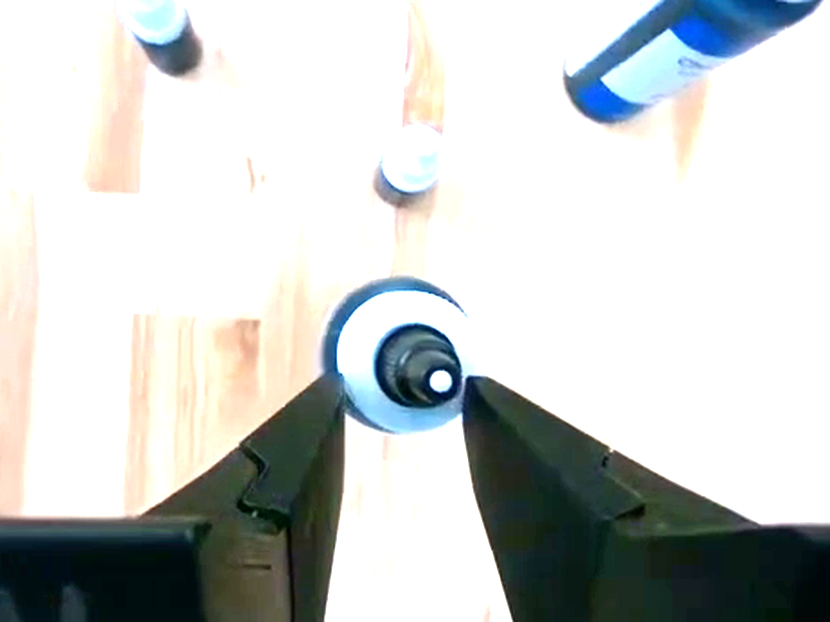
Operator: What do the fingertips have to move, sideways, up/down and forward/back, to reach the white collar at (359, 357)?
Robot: 10 mm left; 9 mm up; 3 mm forward
